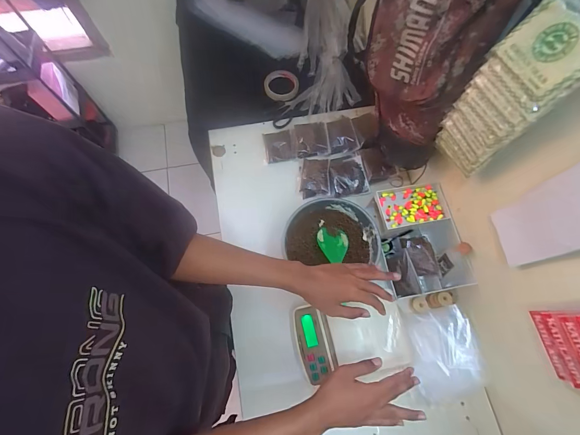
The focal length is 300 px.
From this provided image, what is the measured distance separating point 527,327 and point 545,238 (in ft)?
0.555

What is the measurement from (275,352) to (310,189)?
0.374 meters

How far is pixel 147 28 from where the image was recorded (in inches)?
44.14

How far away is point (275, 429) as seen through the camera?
39.0 centimetres

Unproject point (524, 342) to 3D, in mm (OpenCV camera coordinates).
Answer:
(393, 209, 495)

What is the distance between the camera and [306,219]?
659mm

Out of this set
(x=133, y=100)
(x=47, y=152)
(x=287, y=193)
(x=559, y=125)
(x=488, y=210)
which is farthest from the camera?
(x=133, y=100)

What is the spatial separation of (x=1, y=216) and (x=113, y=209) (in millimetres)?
92

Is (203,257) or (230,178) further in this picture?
(230,178)

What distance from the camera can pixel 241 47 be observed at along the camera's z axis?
0.938 meters

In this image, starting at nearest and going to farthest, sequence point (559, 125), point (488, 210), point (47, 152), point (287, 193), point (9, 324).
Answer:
point (9, 324) < point (47, 152) < point (559, 125) < point (488, 210) < point (287, 193)

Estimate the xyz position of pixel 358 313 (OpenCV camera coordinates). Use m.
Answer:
(0.111, 0.157, 0.481)

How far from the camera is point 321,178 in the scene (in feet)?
2.342

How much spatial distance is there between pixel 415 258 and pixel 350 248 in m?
0.139

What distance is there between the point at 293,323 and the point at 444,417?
13.87 inches

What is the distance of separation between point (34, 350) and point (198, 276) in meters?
0.237

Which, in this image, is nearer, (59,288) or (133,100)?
(59,288)

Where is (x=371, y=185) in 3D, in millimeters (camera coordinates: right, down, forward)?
(213, -82, 769)

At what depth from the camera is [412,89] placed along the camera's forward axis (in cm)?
48.2

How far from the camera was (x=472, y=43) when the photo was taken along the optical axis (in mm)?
386

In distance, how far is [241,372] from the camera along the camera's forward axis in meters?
0.614

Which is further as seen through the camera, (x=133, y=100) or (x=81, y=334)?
(x=133, y=100)

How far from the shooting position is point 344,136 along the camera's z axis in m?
0.765
